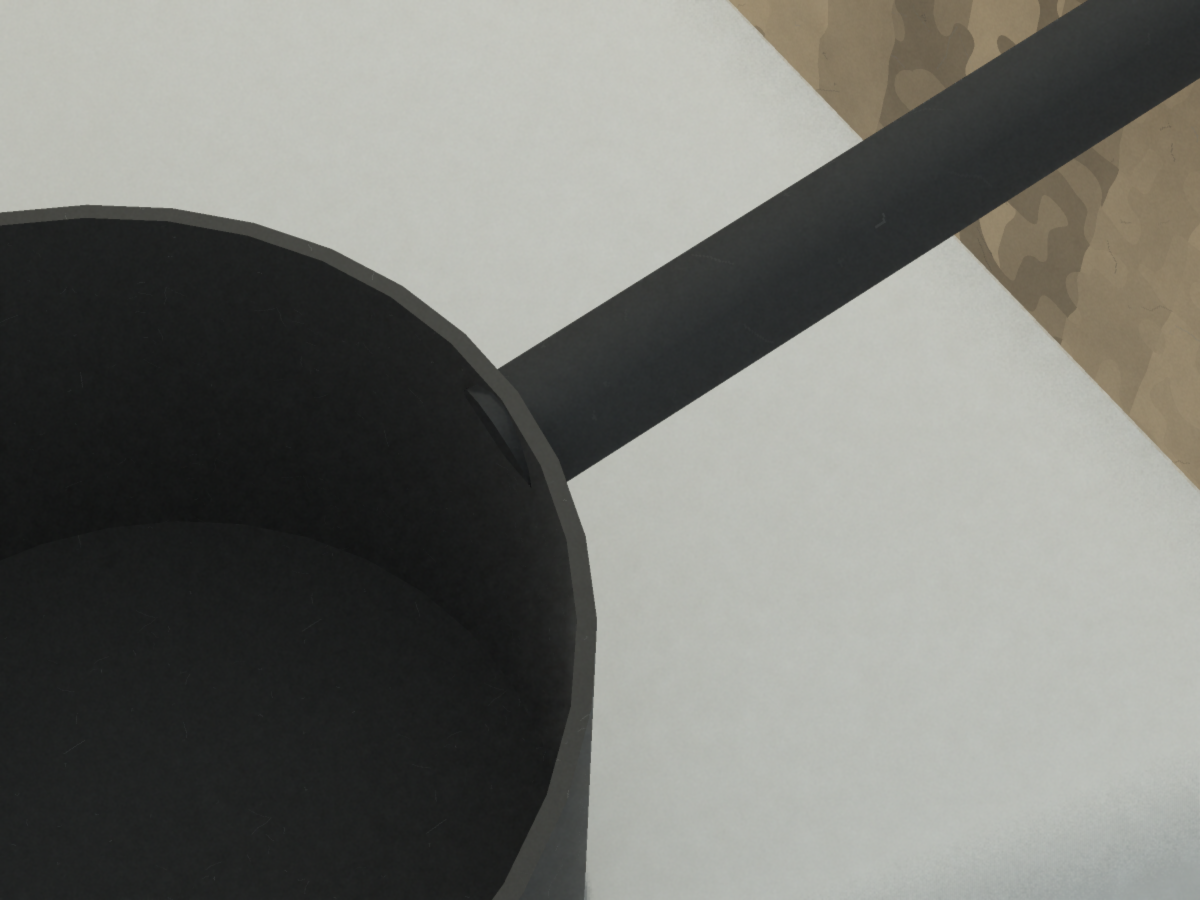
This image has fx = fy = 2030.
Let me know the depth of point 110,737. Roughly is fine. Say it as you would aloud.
three hundred ninety-one millimetres
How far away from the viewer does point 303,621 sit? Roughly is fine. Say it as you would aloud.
four hundred five millimetres
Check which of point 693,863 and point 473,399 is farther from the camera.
point 693,863
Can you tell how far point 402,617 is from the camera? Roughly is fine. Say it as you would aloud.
four hundred six millimetres
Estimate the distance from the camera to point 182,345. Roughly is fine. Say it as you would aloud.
three hundred seventy-two millimetres
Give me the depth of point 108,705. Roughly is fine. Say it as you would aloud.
three hundred ninety-five millimetres
